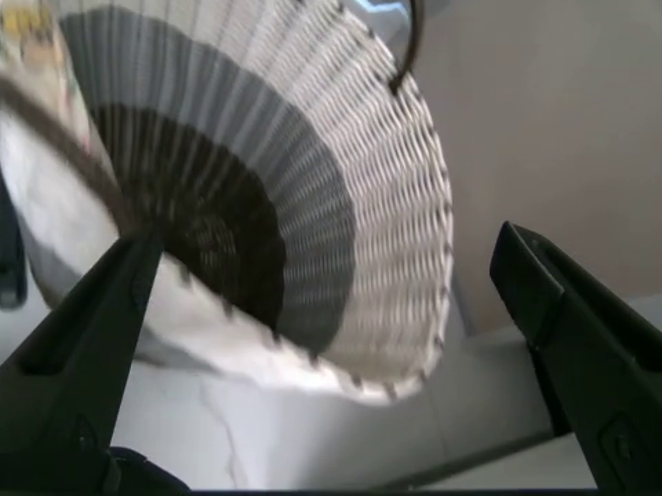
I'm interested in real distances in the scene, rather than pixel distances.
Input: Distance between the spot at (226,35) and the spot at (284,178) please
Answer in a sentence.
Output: As the crow flies, the spot at (226,35) to the spot at (284,178) is 21.3 cm.
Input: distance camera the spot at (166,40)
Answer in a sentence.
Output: From where the picture was taken, the spot at (166,40) is about 52.5 cm away.
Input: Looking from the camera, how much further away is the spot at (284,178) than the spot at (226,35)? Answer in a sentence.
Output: The distance from the camera to the spot at (284,178) exceeds that to the spot at (226,35) by 15.0 cm.
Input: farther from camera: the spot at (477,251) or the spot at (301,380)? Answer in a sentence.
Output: Ranking the spot at (477,251) and the spot at (301,380) by depth, the farther comes out as the spot at (477,251).
